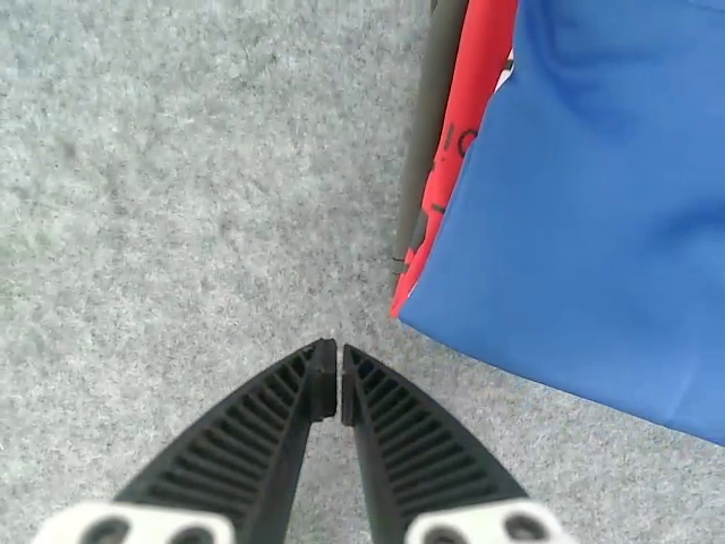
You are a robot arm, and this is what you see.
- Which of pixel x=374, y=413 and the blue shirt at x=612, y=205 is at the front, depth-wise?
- For pixel x=374, y=413 versus the blue shirt at x=612, y=205, closer to the camera is pixel x=374, y=413.
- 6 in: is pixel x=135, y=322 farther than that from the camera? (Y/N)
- Y
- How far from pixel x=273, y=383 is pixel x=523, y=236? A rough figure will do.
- The estimated distance from pixel x=273, y=383 to pixel x=523, y=236 is 5 in.
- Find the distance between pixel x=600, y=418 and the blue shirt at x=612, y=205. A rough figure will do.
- Going straight from pixel x=600, y=418 to the blue shirt at x=612, y=205 covers 5 in.
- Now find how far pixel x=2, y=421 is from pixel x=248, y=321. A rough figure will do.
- Pixel x=248, y=321 and pixel x=2, y=421 sit about 6 in from each other.
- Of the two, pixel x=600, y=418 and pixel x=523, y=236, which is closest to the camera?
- Checking pixel x=600, y=418 against pixel x=523, y=236, the one with less depth is pixel x=523, y=236.
